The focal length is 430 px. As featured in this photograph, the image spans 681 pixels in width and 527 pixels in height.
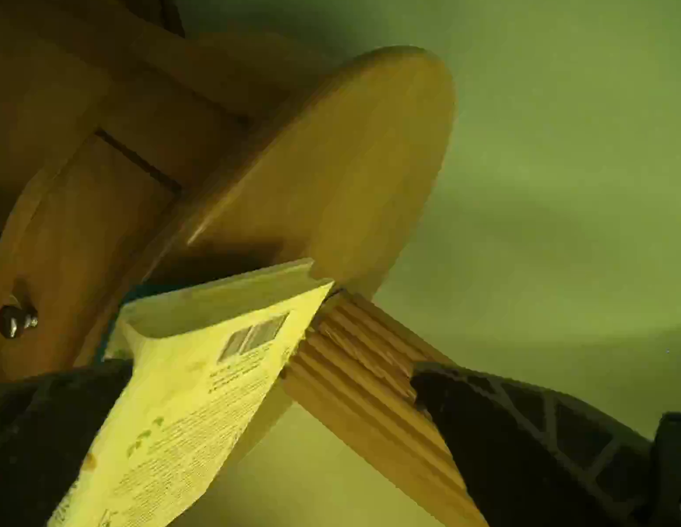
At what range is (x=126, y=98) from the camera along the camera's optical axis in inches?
8.82

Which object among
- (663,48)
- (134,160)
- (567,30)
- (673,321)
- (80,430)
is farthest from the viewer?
(673,321)

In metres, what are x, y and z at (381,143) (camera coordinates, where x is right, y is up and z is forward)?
(0.028, 0.078, 0.278)

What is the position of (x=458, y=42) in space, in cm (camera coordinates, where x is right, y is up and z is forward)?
(14.3, 25.7, 49.3)

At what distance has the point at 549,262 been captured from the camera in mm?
655

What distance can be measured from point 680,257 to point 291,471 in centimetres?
95.9

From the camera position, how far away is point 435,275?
861 millimetres

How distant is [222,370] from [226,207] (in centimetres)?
6.8

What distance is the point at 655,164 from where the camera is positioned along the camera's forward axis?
0.445m

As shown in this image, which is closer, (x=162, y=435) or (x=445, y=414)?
(x=445, y=414)

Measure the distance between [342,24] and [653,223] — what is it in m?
0.467

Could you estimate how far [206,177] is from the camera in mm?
170

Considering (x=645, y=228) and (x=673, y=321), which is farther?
(x=673, y=321)

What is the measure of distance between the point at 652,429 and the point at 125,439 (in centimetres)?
94.4

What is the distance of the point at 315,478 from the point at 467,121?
0.933 meters

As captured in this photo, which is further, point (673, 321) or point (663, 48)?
point (673, 321)

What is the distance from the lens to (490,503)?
0.266 ft

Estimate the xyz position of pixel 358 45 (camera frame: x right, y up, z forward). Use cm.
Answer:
(3.0, 30.4, 58.2)

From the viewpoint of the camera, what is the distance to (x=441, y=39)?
504 mm

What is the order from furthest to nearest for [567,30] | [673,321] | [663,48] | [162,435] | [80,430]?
[673,321], [567,30], [663,48], [162,435], [80,430]

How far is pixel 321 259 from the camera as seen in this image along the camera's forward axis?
12.30 inches

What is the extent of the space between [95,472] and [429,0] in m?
0.543

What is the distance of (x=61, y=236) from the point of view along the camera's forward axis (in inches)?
7.96
